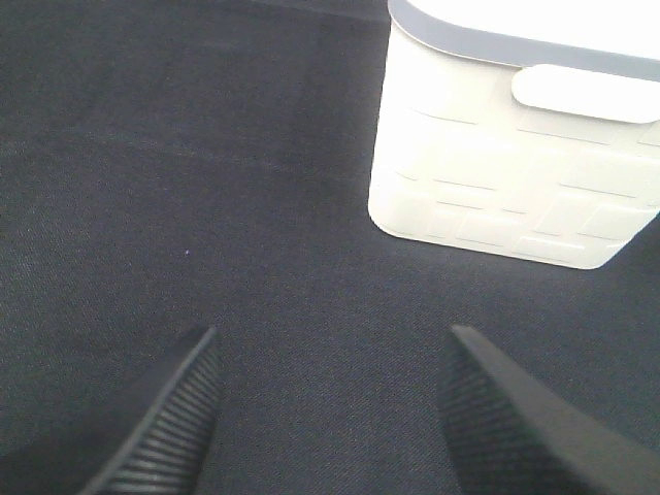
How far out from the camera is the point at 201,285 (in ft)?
1.31

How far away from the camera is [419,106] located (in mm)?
334

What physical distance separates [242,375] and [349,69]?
0.38m

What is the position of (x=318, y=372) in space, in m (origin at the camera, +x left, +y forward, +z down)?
(0.009, 0.366, 0.102)

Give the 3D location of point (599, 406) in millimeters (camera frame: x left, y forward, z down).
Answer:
(-193, 373, 127)

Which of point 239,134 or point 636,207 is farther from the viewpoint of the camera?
point 239,134

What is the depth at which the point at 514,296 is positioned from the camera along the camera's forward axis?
0.42m

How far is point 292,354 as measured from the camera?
373 mm

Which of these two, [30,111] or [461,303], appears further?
[30,111]

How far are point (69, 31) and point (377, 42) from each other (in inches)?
13.91

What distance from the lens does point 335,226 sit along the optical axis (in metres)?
0.45

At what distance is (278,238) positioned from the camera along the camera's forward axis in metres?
0.44

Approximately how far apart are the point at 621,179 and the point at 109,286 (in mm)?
375

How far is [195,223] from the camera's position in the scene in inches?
17.16

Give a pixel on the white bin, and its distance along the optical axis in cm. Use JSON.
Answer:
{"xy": [494, 175], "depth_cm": 37.0}

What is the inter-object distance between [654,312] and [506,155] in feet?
0.67

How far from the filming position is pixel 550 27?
0.981ft
